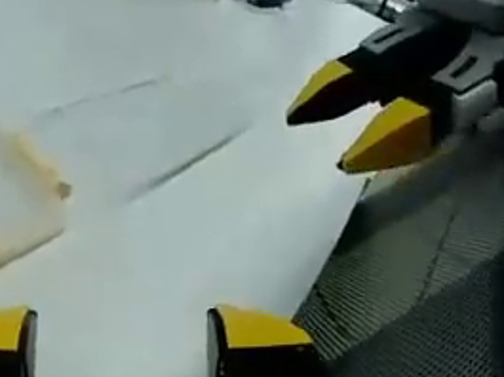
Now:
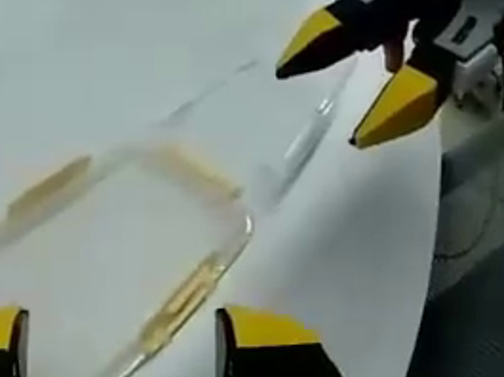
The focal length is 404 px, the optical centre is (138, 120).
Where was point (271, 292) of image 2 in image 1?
[61, 285]
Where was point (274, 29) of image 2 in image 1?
[204, 55]
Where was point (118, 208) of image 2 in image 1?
out of view
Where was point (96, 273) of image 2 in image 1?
out of view
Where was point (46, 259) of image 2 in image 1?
out of view
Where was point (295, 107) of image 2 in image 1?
[185, 124]
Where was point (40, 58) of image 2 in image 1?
out of view
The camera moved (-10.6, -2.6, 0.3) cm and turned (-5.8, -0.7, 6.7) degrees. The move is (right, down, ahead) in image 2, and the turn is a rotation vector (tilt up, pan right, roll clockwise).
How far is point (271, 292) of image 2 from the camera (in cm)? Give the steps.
Match in image 1: (61, 285)
Lens distortion: too large to triangulate
Depth ≈ 20.9 cm
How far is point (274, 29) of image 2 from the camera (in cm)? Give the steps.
Match in image 1: (204, 55)
Lens distortion: too large to triangulate
Depth ≈ 52.3 cm
